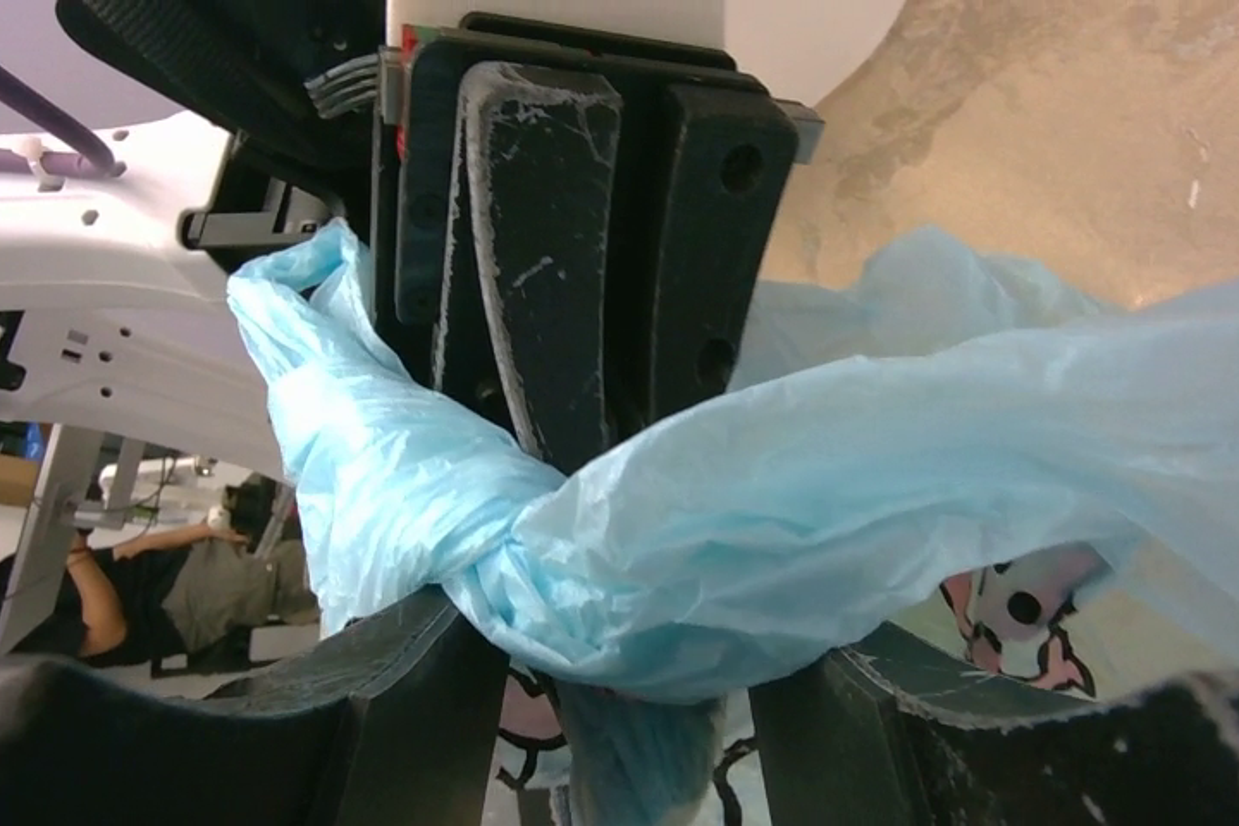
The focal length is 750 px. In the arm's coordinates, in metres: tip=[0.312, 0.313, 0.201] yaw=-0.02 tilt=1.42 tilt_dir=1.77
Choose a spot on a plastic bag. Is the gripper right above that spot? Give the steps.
Plastic bag: pixel (665, 575)
Spot straight below the gripper: (622, 555)
Gap right in the picture ≈ 0.043 m
Gap up in the picture ≈ -0.019 m
Picture right, in the arm's axes = (cos(yaw), sin(yaw)) = (cos(-0.02), sin(-0.02)) = (1.000, -0.020)
Picture up, in the arm's axes = (-sin(yaw), cos(yaw)) = (0.020, 1.000)
Move = gap right × picture right + gap up × picture up = 0.043 × (1.000, -0.020) + (-0.019) × (0.020, 1.000) = (0.043, -0.020) m
Target = tip + move = (0.312, 0.313) + (0.043, -0.020) = (0.355, 0.293) m
Distance to move = √(0.043² + (-0.020)²) = 0.047 m
Lined up (within 0.02 m)? 0.047 ≥ 0.02, so no
